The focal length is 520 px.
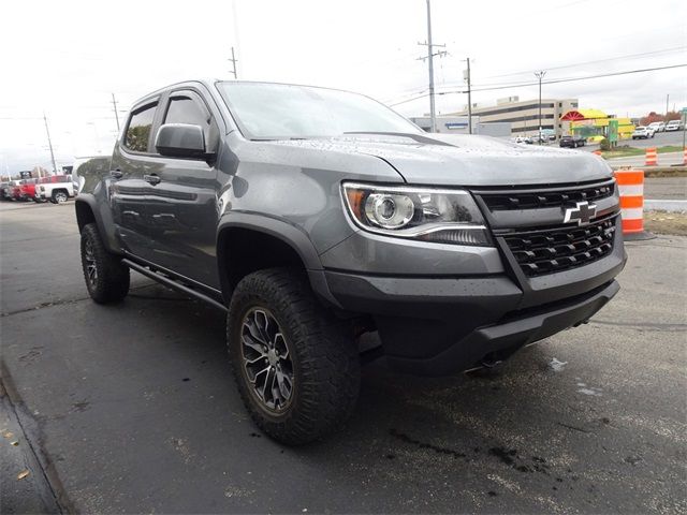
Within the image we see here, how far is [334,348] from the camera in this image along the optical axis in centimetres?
233

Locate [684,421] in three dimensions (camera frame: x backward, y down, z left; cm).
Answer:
(-273, 86, -180)

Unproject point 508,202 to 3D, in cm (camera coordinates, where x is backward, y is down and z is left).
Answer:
(-216, -23, -69)

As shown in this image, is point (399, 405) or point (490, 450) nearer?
point (490, 450)

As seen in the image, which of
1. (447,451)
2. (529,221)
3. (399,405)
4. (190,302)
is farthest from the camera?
(190,302)

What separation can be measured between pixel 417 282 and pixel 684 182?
15.5 m

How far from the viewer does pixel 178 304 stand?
213 inches

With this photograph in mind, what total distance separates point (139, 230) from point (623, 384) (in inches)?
143

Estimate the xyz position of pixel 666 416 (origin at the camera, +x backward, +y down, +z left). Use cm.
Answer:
(-278, 86, -173)

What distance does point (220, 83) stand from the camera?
339 centimetres

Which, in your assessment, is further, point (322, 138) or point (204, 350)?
point (204, 350)

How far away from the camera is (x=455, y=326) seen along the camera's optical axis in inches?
81.8

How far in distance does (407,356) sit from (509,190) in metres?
0.82

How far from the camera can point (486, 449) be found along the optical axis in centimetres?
256

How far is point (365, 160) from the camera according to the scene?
85.9 inches

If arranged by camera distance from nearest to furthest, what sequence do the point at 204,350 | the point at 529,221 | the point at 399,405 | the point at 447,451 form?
the point at 529,221 < the point at 447,451 < the point at 399,405 < the point at 204,350

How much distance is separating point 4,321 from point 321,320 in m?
4.31

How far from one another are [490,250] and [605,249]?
0.97 metres

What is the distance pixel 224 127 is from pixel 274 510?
204 centimetres

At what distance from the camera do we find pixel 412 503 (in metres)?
2.19

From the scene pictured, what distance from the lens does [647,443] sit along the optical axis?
255 centimetres

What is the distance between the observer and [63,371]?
375 cm
